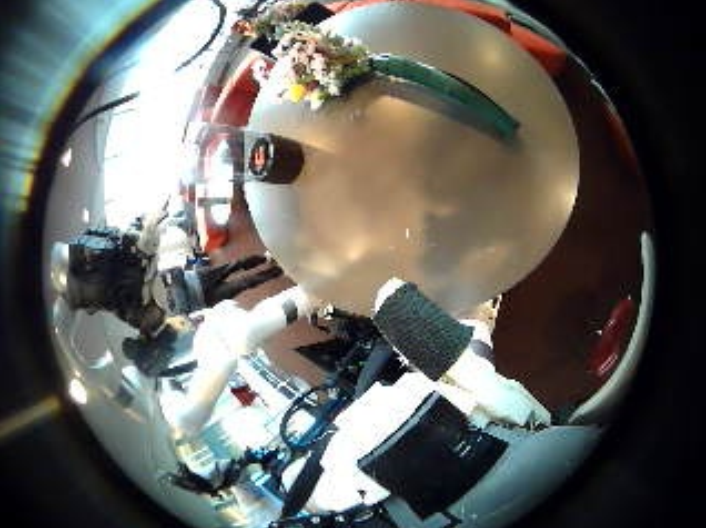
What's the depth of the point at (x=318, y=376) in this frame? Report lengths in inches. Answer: 98.3 inches
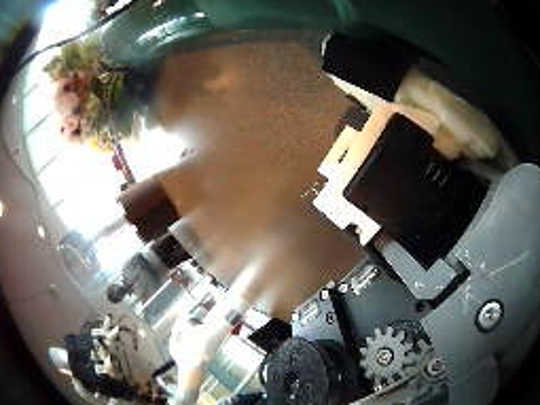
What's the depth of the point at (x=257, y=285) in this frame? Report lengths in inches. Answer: 10.0 inches
